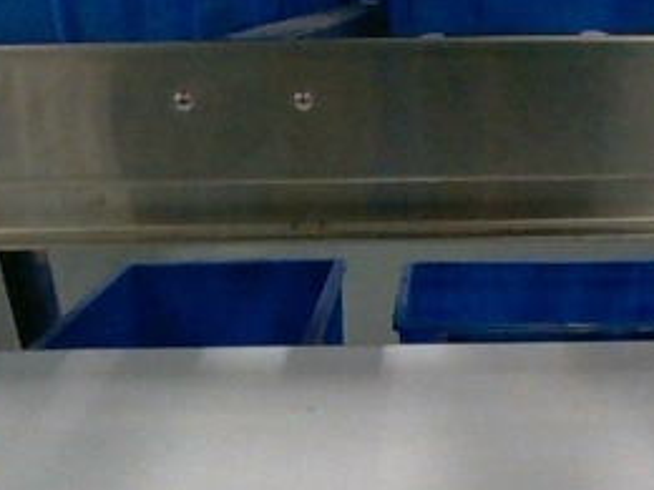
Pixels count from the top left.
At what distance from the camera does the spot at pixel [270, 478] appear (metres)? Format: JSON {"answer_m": 0.48}
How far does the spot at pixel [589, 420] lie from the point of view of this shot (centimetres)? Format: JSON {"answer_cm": 50}
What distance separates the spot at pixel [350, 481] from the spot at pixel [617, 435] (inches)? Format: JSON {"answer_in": 5}
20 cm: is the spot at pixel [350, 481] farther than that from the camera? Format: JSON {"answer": true}
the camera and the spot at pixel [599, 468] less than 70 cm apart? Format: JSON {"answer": true}
